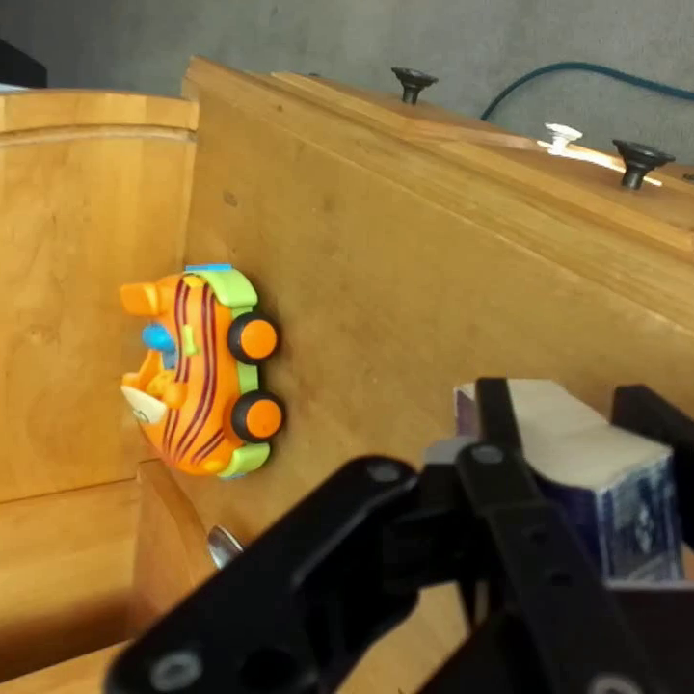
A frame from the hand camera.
Which direction, left or right, would a camera pan that heads away from the orange toy car at (205, 381)?
Right
Suppose the image were accidentally flipped left-to-right. On which side of centre would the wooden side panel at (4, 318) then be, left or right?
Right
Which side should I shove the wooden side panel at (4, 318) from, right or left, so it slides out of the frame across the more distant side edge?
Left
